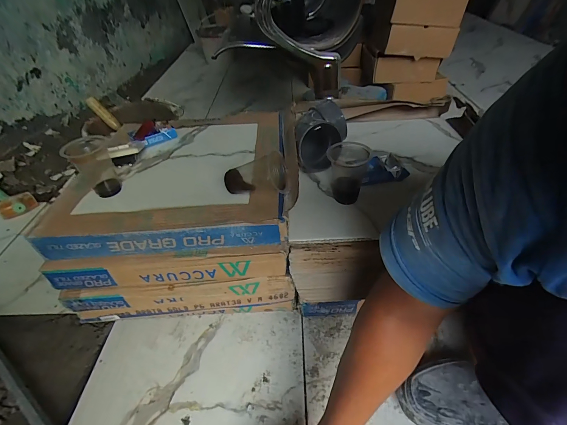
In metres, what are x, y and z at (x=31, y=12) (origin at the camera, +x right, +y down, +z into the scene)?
(-1.189, -0.947, 1.416)

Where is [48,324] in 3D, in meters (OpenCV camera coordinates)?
(-0.519, 0.249, 0.663)

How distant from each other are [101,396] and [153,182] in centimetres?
39.3

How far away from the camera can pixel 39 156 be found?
135.4 cm

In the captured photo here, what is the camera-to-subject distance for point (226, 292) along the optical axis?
52.7 cm

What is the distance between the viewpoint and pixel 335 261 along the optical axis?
0.486 m

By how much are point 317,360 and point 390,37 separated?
3.763 ft

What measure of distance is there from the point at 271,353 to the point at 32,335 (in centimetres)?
53.1

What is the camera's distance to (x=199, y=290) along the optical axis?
515 millimetres

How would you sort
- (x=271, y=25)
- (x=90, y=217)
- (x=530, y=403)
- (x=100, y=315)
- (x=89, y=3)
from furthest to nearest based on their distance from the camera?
1. (x=89, y=3)
2. (x=271, y=25)
3. (x=100, y=315)
4. (x=90, y=217)
5. (x=530, y=403)

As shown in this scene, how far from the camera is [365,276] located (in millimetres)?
479

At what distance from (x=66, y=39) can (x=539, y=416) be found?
7.220ft

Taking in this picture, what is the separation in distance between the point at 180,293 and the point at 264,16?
65.8cm

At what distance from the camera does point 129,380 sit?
55.5 centimetres

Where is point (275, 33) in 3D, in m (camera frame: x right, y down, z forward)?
(-0.020, -0.455, 0.759)

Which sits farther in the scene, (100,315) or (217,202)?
(100,315)

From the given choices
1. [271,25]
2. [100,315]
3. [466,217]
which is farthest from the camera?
[271,25]

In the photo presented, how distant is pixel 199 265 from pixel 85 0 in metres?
2.089

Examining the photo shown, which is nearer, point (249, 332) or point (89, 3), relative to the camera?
point (249, 332)

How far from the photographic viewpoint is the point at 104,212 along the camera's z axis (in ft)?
1.726

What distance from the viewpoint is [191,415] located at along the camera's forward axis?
0.505m

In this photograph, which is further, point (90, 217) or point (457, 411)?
point (90, 217)

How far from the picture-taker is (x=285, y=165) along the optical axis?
1.649 ft
